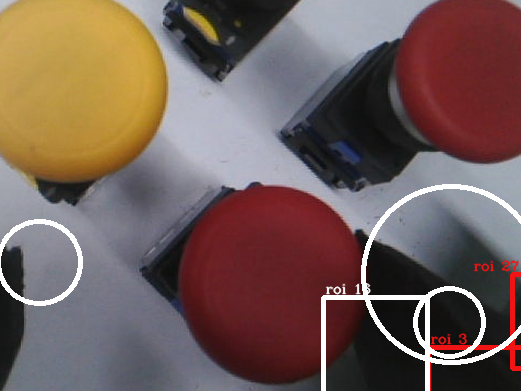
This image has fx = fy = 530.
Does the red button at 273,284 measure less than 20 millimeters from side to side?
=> No.
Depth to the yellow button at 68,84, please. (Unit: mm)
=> Somewhere near 102 millimeters.
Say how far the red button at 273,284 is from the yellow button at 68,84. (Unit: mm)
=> Somewhere around 55 millimeters.
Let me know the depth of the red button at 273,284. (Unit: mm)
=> It's about 104 millimeters away.
